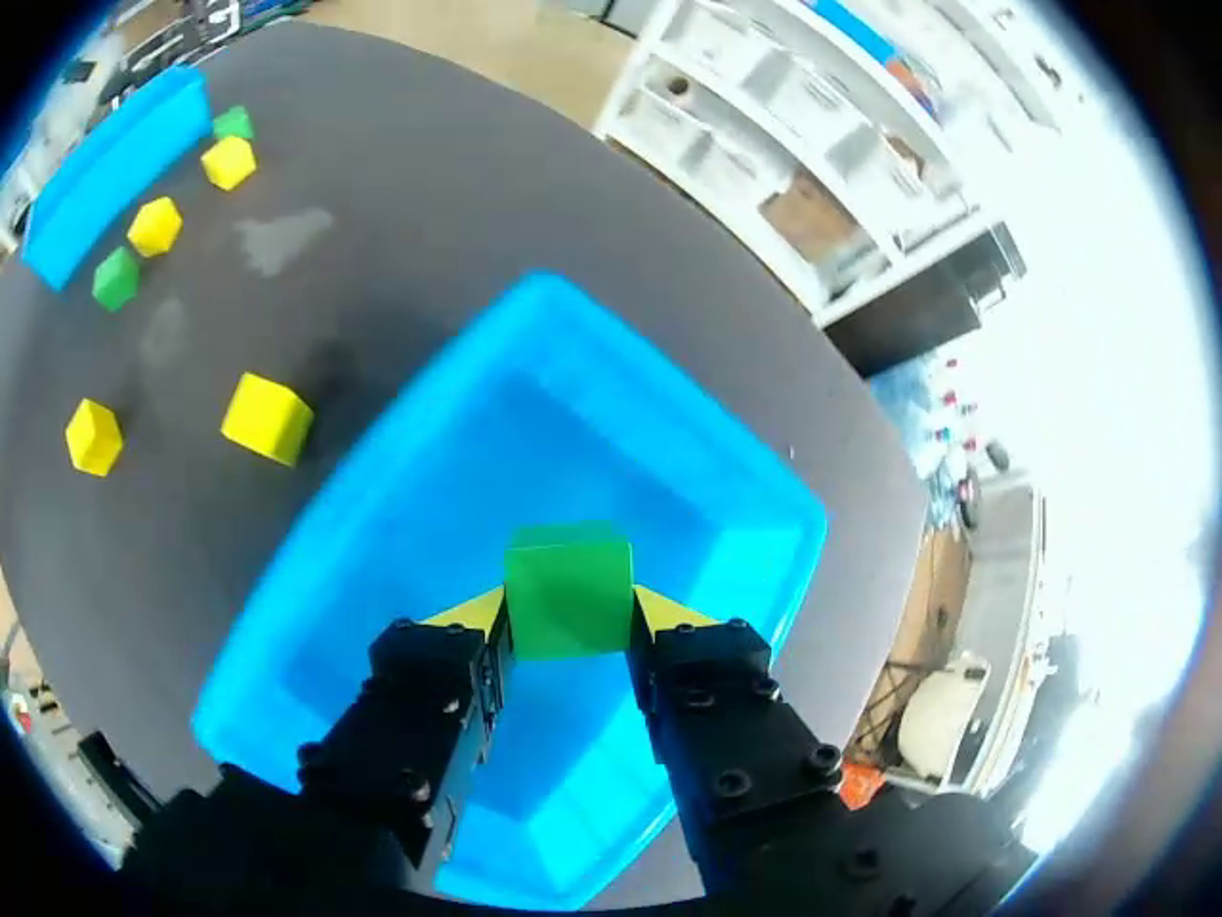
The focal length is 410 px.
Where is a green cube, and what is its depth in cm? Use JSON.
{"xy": [566, 572], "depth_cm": 9.9}
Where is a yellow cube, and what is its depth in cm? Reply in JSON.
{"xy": [270, 419], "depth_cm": 13.2}
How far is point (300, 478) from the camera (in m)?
0.157
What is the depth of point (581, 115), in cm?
128.5
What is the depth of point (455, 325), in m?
0.198
